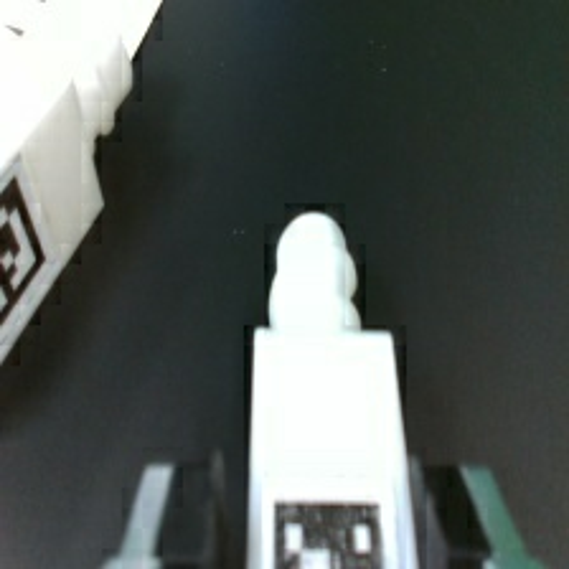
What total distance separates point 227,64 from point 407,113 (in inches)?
2.99

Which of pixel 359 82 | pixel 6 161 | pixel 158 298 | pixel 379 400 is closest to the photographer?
pixel 379 400

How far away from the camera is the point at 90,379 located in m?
0.113

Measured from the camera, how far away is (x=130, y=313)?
0.122m

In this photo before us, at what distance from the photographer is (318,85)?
0.553 ft

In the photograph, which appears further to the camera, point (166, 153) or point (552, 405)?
point (166, 153)

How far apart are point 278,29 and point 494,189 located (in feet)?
0.321

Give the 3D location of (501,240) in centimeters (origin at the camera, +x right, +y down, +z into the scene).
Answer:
(7.5, -0.8, 14.1)

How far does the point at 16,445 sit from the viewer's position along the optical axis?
0.105 meters

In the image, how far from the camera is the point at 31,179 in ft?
0.360

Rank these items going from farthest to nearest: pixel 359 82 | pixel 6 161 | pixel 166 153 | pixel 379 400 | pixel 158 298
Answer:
pixel 359 82 > pixel 166 153 > pixel 158 298 > pixel 6 161 > pixel 379 400

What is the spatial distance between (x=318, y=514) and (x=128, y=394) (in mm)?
64

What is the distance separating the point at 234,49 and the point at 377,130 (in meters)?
0.065

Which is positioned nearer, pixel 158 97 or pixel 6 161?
pixel 6 161

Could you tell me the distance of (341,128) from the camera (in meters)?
0.159

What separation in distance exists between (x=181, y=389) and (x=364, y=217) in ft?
0.231

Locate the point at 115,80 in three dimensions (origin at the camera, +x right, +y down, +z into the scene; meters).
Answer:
(-0.059, -0.038, 0.137)

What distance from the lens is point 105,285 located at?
0.125 m

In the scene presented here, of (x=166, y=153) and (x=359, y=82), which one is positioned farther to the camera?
(x=359, y=82)

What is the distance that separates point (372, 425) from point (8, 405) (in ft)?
0.319

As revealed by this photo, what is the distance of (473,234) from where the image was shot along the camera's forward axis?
141 millimetres

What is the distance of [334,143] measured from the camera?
15.5cm

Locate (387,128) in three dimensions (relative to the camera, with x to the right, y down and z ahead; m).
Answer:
(0.039, -0.034, 0.160)
